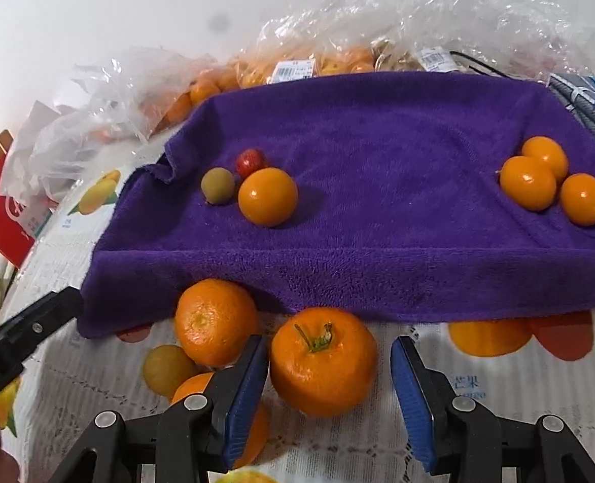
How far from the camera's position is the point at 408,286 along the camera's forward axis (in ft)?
0.386

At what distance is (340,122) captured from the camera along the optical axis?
0.257m

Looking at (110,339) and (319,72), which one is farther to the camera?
(319,72)

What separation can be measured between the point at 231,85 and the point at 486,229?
0.354 metres

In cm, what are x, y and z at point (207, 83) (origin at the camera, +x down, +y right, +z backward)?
(-20.7, -12.1, -36.1)

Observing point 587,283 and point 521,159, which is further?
point 521,159

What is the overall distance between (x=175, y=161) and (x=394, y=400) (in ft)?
0.723

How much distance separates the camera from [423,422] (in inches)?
2.64

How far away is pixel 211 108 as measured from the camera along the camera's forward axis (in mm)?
283

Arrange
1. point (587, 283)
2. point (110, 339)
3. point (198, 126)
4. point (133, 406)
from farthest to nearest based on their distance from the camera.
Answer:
point (198, 126) → point (110, 339) → point (133, 406) → point (587, 283)

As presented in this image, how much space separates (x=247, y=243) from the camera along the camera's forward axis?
0.184 meters

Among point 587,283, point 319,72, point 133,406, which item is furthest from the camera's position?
point 319,72

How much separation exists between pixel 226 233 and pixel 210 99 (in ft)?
0.569

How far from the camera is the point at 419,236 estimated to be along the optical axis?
0.520 feet

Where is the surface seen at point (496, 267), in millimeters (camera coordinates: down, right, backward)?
(9, 76, -103)

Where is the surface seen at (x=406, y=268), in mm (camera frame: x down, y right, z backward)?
(10, 41, -113)

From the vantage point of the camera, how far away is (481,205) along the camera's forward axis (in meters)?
0.160

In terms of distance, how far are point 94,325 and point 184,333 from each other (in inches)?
3.70

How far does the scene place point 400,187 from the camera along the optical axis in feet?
0.609

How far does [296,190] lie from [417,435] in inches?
5.60

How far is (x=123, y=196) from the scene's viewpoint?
0.204m

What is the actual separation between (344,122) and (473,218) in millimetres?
146

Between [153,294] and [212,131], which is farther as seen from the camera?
[212,131]
